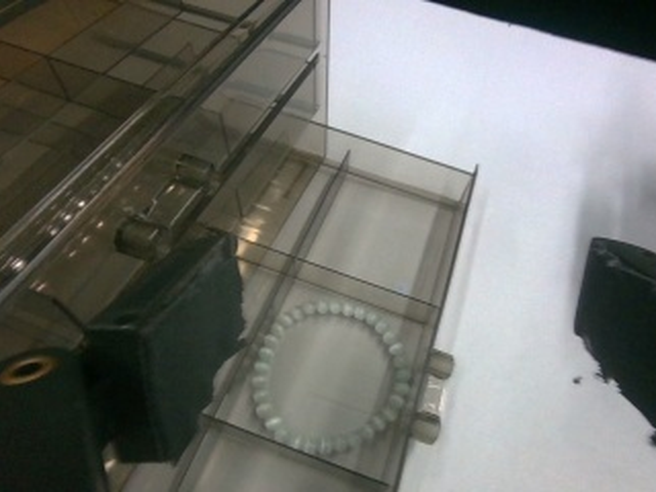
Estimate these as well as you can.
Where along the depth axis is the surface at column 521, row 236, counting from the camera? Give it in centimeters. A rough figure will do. Approx. 23 centimeters
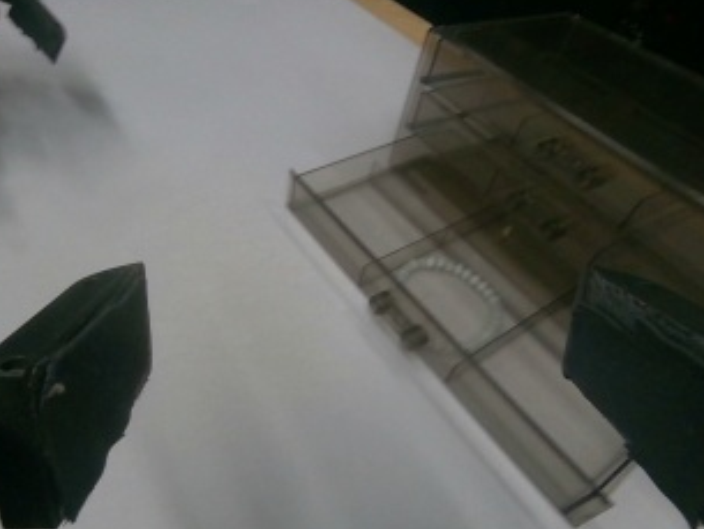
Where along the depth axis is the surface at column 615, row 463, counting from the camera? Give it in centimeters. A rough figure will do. Approx. 24 centimeters
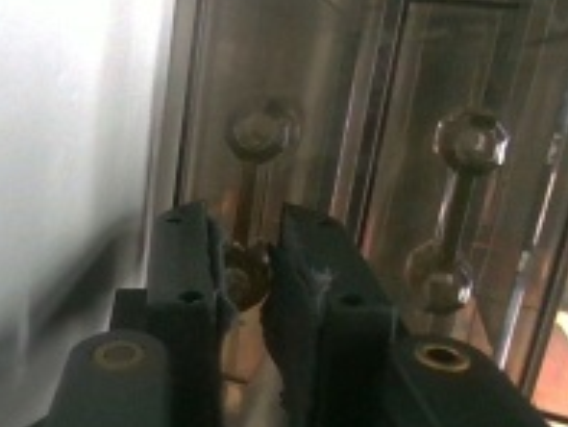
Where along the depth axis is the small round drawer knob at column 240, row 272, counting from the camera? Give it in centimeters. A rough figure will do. Approx. 10 centimeters
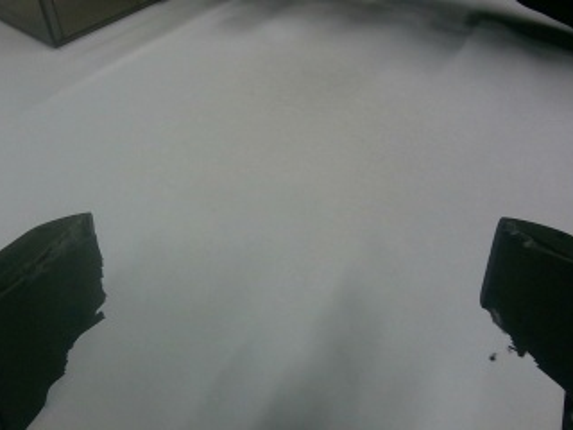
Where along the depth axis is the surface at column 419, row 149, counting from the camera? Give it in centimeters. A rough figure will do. Approx. 24 centimeters
